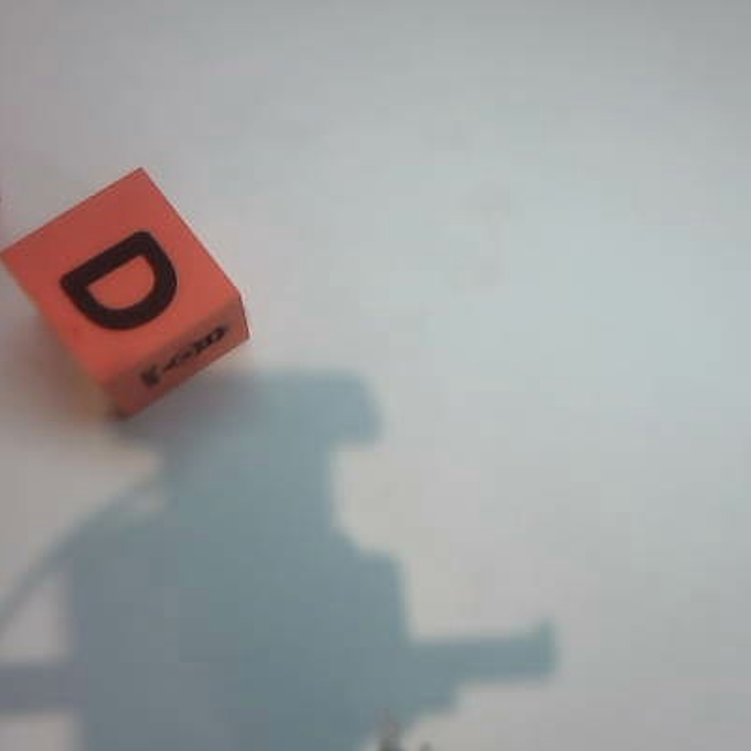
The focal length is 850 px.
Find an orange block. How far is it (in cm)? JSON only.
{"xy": [117, 273], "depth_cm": 26.8}
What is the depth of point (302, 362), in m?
0.328
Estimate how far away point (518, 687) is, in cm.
32.8
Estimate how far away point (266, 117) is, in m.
0.341
